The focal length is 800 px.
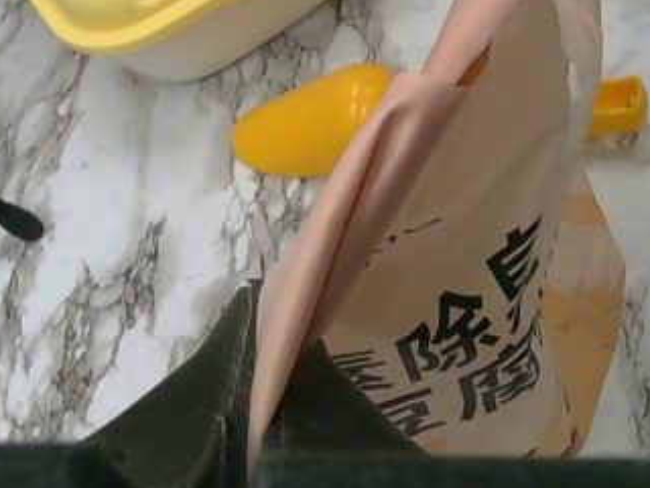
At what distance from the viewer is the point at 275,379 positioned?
9.6 cm

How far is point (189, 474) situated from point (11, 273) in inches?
18.40

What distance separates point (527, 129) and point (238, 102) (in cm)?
33.7

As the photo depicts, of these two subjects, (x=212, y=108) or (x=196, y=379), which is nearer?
(x=196, y=379)

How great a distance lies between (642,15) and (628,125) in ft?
0.278

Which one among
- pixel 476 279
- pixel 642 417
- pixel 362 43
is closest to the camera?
pixel 476 279

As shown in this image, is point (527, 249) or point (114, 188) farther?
point (114, 188)

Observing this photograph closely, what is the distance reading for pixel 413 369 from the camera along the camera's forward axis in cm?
18.4

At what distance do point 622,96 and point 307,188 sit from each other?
0.172 meters

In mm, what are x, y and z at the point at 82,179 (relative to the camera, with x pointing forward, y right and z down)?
(512, -158, -42)

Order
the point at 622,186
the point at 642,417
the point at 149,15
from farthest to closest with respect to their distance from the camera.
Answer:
the point at 149,15
the point at 622,186
the point at 642,417

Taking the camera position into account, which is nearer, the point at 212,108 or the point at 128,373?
the point at 128,373

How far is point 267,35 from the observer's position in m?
0.494

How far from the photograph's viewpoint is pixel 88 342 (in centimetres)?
45.6

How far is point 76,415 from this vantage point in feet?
1.436

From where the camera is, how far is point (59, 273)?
0.485 meters

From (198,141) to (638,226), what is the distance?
261mm

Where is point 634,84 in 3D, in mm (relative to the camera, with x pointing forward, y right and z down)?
(380, 148, -76)

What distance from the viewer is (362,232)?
0.103 meters

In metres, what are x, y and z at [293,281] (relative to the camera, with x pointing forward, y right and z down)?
(0.099, -0.004, 0.005)

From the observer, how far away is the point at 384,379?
18.0 cm

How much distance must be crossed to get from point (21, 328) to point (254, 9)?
0.236 meters

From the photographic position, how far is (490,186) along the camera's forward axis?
17.4 centimetres
